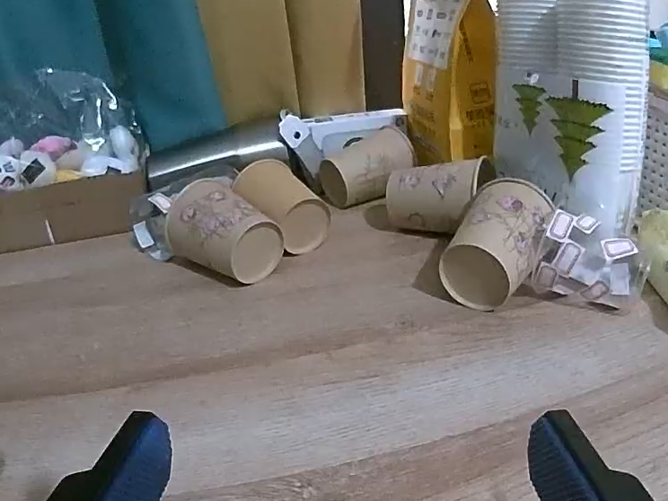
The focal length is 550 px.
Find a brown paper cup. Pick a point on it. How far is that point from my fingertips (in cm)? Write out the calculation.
Where the fingertips would meet: at (355, 419), depth ≈ 12.9 cm
Brown paper cup: at (494, 248), depth ≈ 34.8 cm
Ahead = object depth - fingertip depth = 34.8 - 12.9 = 21.9 cm
Right of the fingertips ≈ 9.2 cm
Down from the fingertips ≈ -4.9 cm
Distance = sqrt(ahead^2 + right^2 + down^2) = sqrt(21.9^2 + 9.2^2 + (-4.9)^2) = 24.3 cm
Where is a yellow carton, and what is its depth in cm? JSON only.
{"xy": [449, 61], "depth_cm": 46.2}
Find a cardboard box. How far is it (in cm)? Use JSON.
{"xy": [85, 207], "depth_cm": 51.6}
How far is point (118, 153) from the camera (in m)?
0.558
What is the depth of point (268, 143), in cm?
54.7
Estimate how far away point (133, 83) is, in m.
0.554
